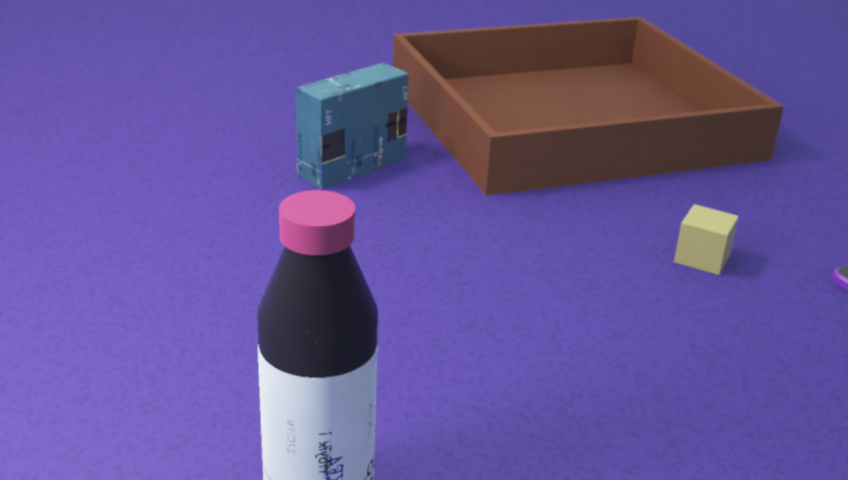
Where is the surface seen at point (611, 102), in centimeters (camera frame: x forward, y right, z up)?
(95.2, 17.0, 12.5)

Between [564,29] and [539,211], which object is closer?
[539,211]

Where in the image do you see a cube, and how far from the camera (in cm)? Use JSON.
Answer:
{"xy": [706, 239], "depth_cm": 69.6}

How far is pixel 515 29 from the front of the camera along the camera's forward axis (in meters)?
0.982

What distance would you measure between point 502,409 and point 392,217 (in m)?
0.222

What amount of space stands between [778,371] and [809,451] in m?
0.070

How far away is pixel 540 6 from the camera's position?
1.204m

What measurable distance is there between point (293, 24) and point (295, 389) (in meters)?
0.741

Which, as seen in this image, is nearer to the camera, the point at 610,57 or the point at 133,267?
the point at 133,267

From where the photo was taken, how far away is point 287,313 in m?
0.422

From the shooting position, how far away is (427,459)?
20.95 inches

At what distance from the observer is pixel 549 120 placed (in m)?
0.910

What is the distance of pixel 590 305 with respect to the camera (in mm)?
663

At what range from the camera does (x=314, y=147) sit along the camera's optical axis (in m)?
0.772

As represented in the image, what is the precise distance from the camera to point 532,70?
3.314 ft

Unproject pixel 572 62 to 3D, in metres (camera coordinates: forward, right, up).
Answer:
(1.021, 0.144, 0.173)

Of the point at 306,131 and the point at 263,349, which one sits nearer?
the point at 263,349

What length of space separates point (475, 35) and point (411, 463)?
0.538 meters

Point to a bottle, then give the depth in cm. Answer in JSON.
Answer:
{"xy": [317, 348], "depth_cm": 42.2}
